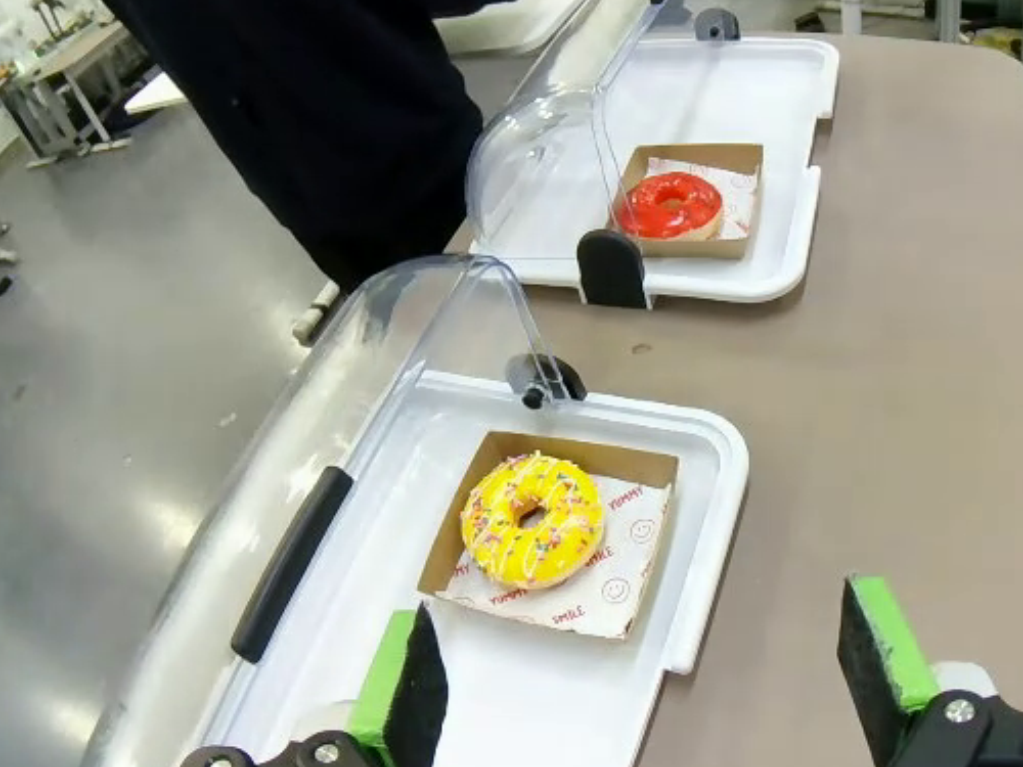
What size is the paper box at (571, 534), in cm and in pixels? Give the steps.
True size ≈ 14.5 cm
Edge pixels: (449, 510), (660, 552)
Size in pixels = √((660 − 449)² + (552 − 510)²) = 215 px
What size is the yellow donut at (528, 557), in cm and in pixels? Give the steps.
True size ≈ 9.0 cm
Edge pixels: (483, 571), (582, 473)
Size in pixels = √((582 − 483)² + (571 − 473)²) = 139 px
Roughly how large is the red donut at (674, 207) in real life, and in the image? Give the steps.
True size ≈ 8.2 cm
Edge pixels: (629, 205), (721, 205)
Size in pixels = 721 − 629 = 92 px
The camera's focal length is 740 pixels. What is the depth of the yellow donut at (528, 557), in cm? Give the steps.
Depth = focal length × true size / size in pixels = 740 × 9.0 / 139 = 47.9 cm
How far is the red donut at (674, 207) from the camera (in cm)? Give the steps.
Depth = focal length × true size / size in pixels = 740 × 8.2 / 92 = 66.0 cm
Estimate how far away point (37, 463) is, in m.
1.985
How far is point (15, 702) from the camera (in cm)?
143.7
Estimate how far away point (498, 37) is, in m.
1.075
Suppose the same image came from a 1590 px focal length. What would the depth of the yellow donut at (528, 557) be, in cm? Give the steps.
Depth = focal length × true size / size in pixels = 1590 × 9.0 / 139 = 102.9 cm
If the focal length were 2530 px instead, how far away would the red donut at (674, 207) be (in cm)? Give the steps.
Depth = focal length × true size / size in pixels = 2530 × 8.2 / 92 = 225.5 cm
